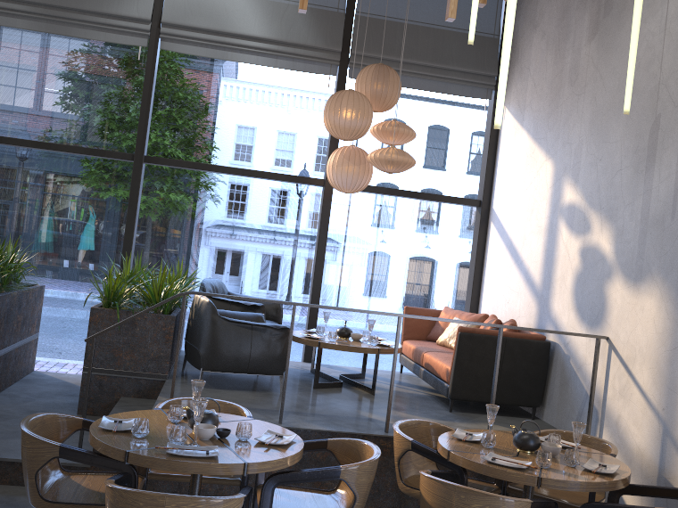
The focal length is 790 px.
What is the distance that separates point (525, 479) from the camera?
13.4 feet

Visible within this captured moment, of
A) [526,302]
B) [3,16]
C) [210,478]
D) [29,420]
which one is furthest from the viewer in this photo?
[3,16]

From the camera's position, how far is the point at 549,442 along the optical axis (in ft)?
15.6

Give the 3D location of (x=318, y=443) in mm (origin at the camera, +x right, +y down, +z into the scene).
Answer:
(-117, 1070, 4502)

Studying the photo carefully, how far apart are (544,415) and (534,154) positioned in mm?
2572

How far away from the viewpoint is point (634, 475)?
5.32 meters

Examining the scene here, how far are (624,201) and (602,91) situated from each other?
1.12 meters

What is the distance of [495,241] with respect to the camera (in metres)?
8.68

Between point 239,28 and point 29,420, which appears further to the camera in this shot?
point 239,28

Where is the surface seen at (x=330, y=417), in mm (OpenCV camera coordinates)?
(-62, 1229, 5984)

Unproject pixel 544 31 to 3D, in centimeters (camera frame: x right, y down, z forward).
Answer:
(208, -225, 792)

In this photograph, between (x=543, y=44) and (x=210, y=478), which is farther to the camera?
(x=543, y=44)

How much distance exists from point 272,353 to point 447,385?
1.54 meters

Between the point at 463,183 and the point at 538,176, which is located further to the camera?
the point at 463,183

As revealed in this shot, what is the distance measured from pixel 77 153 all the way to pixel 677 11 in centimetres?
600

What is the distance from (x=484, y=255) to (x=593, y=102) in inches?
109

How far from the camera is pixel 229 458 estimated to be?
3753mm

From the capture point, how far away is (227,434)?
13.5 ft

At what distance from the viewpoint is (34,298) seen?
7968mm

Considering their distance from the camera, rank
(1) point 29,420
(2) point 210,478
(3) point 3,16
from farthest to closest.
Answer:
(3) point 3,16
(2) point 210,478
(1) point 29,420

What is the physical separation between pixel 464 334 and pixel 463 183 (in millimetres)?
20407

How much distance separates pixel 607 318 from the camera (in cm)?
593

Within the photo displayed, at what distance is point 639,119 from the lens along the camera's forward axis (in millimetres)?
5786
